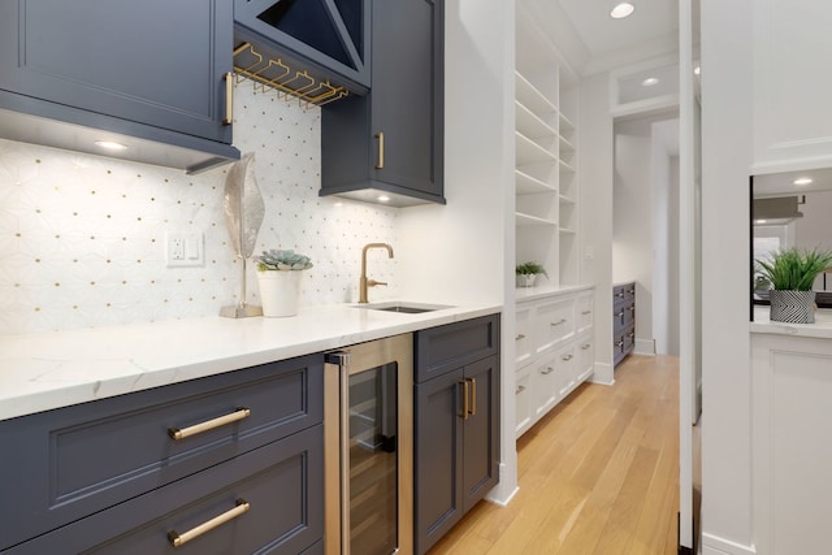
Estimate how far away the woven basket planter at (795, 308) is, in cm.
136.6
